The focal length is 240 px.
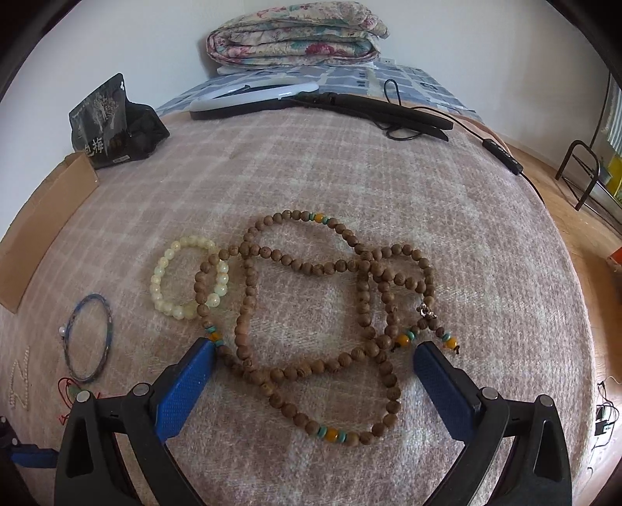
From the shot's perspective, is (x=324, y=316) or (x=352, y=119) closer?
(x=324, y=316)

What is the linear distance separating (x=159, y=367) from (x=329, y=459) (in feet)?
0.325

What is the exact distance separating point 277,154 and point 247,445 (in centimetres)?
23.4

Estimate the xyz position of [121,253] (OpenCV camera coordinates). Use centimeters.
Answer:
(-16.1, -1.4, 15.3)

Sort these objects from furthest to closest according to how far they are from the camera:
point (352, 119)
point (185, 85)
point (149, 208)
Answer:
point (185, 85) > point (352, 119) > point (149, 208)

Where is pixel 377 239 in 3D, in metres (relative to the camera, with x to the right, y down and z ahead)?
(0.040, -0.020, 0.146)

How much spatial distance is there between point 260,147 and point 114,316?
0.688 ft

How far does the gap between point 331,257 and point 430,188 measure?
0.378 feet

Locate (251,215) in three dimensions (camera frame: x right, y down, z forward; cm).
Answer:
(-4.4, -4.0, 16.5)

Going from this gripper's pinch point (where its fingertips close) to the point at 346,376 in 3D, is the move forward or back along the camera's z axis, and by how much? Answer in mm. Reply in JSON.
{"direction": "back", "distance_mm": 27}

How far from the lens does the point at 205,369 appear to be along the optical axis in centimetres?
9.5

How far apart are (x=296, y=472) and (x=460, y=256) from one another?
0.507ft

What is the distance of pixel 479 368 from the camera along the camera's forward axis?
0.317 feet

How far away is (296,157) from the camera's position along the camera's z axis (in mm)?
209

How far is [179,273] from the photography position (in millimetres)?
139

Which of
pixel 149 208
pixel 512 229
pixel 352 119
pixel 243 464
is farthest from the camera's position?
pixel 352 119

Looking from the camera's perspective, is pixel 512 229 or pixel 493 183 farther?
pixel 493 183

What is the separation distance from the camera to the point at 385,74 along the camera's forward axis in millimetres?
623

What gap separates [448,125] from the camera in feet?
0.739

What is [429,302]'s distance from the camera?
4.54 inches

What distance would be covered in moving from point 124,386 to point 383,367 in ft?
0.482

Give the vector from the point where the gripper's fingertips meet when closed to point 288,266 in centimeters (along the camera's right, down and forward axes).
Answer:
(-1.5, -3.9, 0.9)

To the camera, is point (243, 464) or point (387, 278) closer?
point (243, 464)

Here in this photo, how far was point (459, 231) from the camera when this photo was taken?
5.85 inches

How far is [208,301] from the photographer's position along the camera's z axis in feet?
0.405

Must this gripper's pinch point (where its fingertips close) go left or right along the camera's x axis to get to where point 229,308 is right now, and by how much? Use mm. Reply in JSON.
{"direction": "left", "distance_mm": 47}

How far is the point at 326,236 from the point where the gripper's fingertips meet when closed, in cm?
6.2
